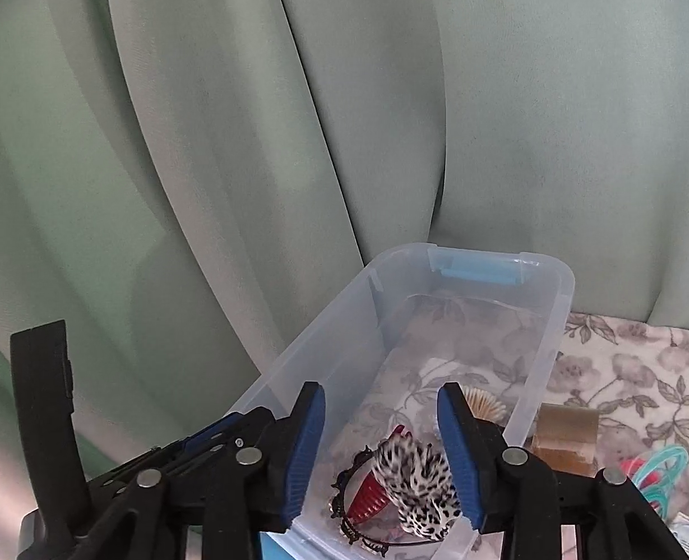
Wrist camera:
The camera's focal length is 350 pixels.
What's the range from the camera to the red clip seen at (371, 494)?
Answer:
28.4 centimetres
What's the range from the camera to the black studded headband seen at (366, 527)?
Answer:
28.0 centimetres
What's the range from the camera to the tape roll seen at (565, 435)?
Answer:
21.1 centimetres
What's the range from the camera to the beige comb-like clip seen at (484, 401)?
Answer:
33.4 centimetres
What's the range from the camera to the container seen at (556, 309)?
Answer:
22.1 centimetres
